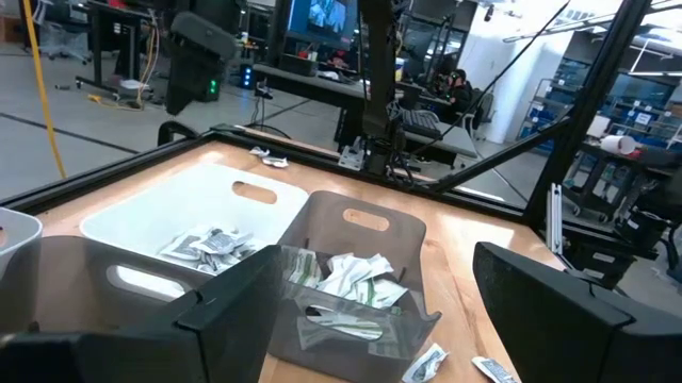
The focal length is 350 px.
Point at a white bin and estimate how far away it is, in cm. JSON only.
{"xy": [193, 200], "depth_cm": 40.3}
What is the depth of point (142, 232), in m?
0.334
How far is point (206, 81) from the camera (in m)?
0.348
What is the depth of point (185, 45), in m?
0.324
